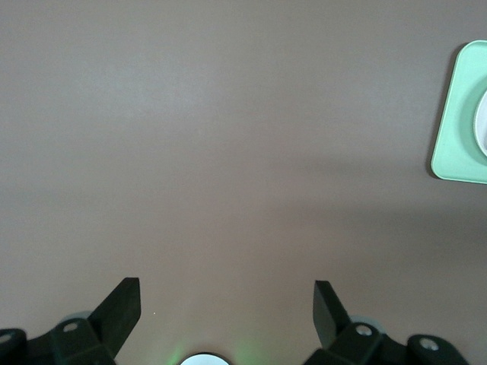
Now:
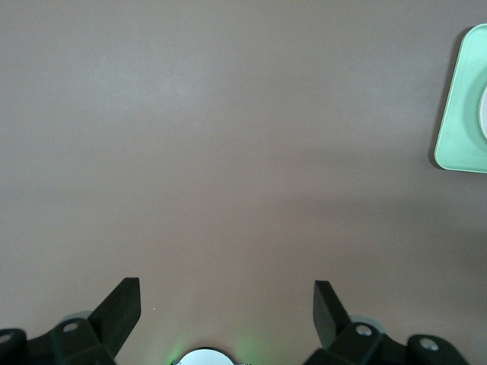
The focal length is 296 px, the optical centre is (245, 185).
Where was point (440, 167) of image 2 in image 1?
[437, 177]
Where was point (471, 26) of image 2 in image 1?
[466, 42]
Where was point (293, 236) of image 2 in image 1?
[293, 243]
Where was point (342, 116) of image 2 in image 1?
[342, 126]
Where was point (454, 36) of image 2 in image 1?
[450, 51]
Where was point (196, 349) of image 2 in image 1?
[196, 354]
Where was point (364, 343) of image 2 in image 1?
on the gripper
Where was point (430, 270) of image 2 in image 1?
[427, 277]
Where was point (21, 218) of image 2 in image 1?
[25, 221]
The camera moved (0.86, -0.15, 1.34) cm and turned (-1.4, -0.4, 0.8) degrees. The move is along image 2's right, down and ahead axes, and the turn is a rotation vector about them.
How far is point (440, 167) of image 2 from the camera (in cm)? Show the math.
In image 1: (437, 177)
Lens distortion: small
Corrected for the turn = (437, 177) rotated by (1.4, 0.4, -0.8) degrees = (440, 167)
Disparity in x = 440 - 440 = 0 px, too small to triangulate
Depth by eye ≈ 58.9 cm
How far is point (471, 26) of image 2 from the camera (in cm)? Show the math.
In image 1: (466, 42)
Lens distortion: small
Corrected for the turn = (466, 42) rotated by (1.4, 0.4, -0.8) degrees = (470, 29)
Disparity in y = 29 - 26 = 3 px, too small to triangulate
Depth by eye ≈ 53.5 cm
